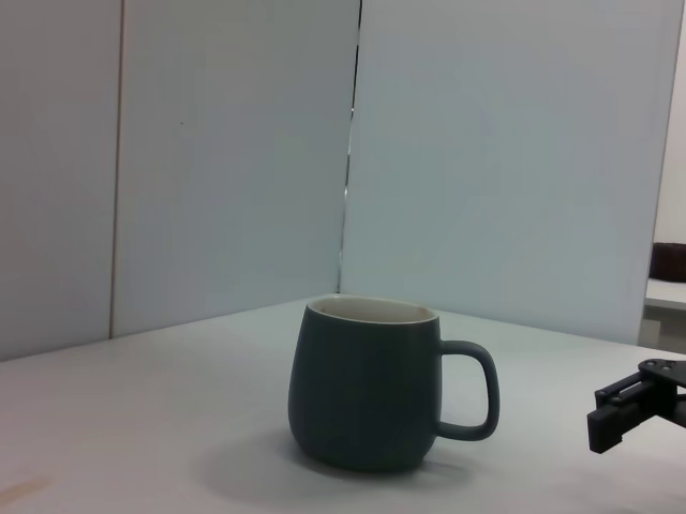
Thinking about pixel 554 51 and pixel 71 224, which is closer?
pixel 71 224

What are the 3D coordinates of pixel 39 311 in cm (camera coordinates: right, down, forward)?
(-24.7, 4.3, 54.8)

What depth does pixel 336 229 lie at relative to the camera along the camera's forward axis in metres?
0.94

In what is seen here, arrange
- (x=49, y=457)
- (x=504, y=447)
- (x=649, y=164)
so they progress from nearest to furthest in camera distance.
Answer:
(x=49, y=457) < (x=504, y=447) < (x=649, y=164)

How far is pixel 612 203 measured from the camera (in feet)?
2.56

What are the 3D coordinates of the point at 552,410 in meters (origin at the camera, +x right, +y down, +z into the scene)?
(0.167, 0.117, 0.508)

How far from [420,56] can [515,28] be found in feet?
0.42

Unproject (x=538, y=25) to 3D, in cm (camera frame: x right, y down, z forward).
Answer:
(24.8, -28.8, 80.8)

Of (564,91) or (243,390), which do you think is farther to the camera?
(564,91)

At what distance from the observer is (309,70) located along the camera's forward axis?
828 millimetres

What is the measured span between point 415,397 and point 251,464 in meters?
0.10

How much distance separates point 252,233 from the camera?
30.51 inches

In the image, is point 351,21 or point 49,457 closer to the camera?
point 49,457

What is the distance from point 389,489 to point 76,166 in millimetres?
379

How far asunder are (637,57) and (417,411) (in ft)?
1.91

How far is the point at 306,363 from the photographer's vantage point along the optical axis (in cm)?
38.5

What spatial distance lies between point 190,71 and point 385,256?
0.40m

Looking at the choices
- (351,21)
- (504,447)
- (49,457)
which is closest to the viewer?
(49,457)

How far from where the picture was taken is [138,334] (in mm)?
642

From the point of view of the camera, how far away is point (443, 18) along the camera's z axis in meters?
0.87

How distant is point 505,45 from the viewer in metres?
0.83

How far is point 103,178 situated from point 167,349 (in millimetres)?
164

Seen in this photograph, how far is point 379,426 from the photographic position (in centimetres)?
36.8
